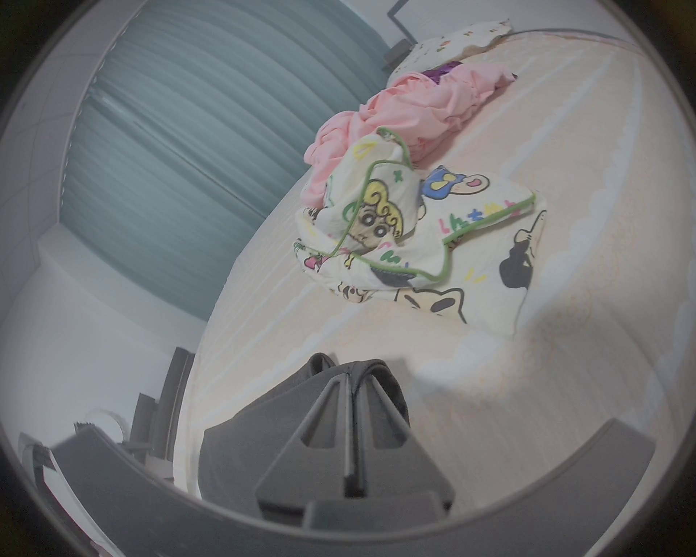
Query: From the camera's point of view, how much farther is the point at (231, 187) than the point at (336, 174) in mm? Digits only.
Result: 1137
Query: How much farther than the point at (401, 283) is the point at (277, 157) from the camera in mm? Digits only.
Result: 1124
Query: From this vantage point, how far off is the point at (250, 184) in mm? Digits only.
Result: 1291
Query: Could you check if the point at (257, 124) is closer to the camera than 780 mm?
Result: no
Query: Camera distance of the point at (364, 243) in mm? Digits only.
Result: 129
